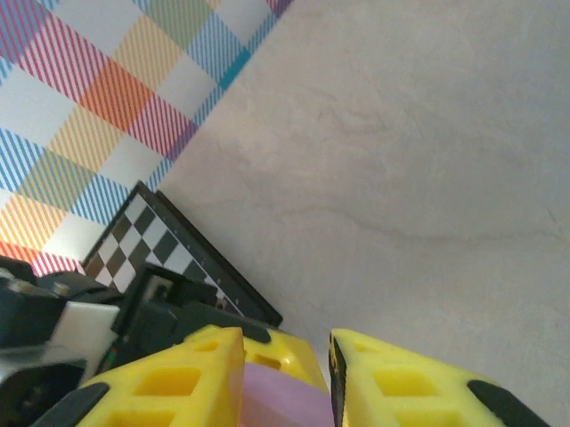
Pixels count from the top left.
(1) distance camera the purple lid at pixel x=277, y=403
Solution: Around 4.2 inches
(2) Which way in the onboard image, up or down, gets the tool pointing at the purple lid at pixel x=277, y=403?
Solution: Down
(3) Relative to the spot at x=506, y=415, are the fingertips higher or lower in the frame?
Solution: Higher
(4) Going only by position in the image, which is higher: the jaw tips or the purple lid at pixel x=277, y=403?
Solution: The jaw tips
